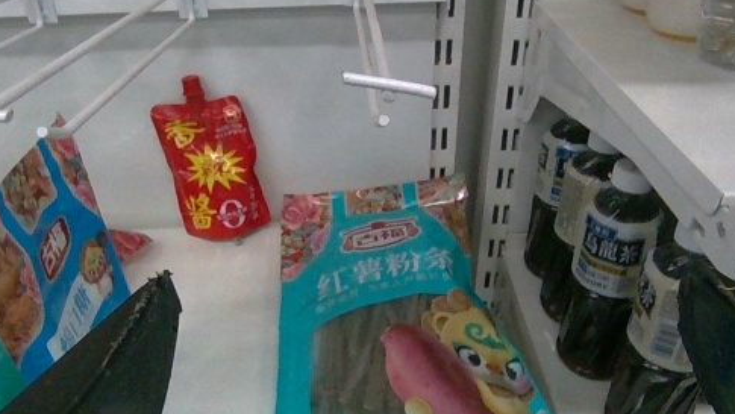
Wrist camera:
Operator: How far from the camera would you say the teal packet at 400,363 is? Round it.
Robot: 44 cm
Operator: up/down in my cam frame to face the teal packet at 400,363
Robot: Down
